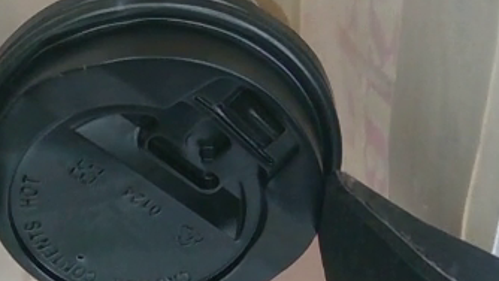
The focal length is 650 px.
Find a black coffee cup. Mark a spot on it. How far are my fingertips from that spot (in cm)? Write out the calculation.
Where the fingertips would meet: pixel (152, 175), depth ≈ 14.9 cm
Black coffee cup: pixel (153, 147), depth ≈ 13.7 cm
Forward = object depth - fingertip depth = 13.7 - 14.9 = -1.2 cm
Right of the fingertips ≈ 0.0 cm
Down from the fingertips ≈ -0.7 cm
Total distance = √(forward² + right² + down²) = √((-1.2)² + 0.0² + (-0.7)²) = 1.4 cm
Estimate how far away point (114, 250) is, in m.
0.152
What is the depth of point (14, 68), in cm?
13.7
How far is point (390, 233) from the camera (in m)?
0.099
